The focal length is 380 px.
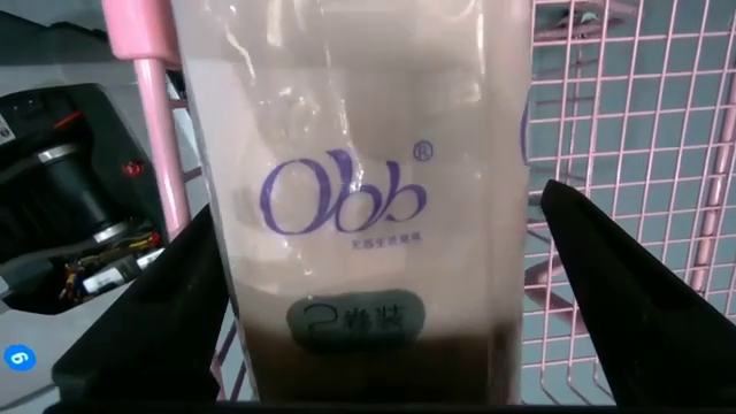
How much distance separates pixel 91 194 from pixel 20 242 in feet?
0.366

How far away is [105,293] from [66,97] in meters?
0.311

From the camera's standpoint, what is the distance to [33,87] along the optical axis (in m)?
0.522

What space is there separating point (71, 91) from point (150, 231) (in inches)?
10.89

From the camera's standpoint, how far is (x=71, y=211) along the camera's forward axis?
0.606 metres

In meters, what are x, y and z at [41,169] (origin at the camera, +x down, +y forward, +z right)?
(-0.063, 0.581, -0.499)

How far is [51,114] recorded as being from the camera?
559mm

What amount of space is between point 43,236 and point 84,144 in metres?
0.158

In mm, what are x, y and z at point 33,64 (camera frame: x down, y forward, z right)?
(-199, 513, -451)

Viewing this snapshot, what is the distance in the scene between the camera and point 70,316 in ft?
1.989

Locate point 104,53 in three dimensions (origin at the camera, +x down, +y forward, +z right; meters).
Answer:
(-0.216, 0.515, -0.358)

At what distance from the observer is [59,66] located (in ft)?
1.683

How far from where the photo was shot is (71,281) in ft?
2.218

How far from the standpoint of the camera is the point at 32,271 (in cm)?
70.5

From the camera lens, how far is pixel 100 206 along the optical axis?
615 mm

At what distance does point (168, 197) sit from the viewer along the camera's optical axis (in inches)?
4.25
